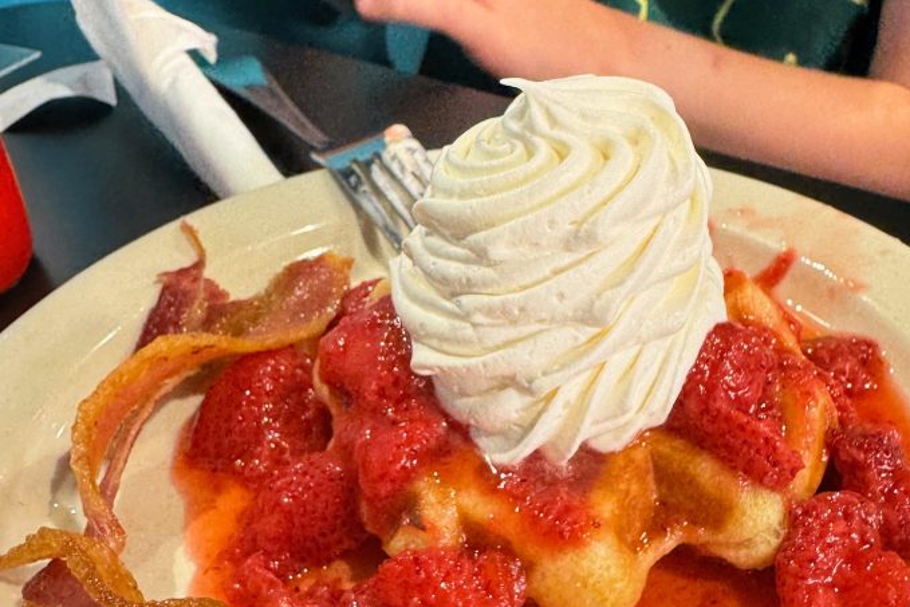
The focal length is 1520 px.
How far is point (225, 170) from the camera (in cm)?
46.0
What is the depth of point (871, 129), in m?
0.482
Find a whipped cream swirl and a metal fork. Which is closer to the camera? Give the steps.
Whipped cream swirl: pixel (560, 268), depth ≈ 32.9 cm
Metal fork: pixel (351, 164), depth ≈ 44.4 cm
Compare the depths: 32.9 < 44.4
Closer: whipped cream swirl
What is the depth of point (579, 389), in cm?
33.7
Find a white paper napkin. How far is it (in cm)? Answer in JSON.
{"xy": [149, 51], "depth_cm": 45.9}
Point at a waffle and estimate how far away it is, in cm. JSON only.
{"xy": [629, 496], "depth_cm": 35.3}
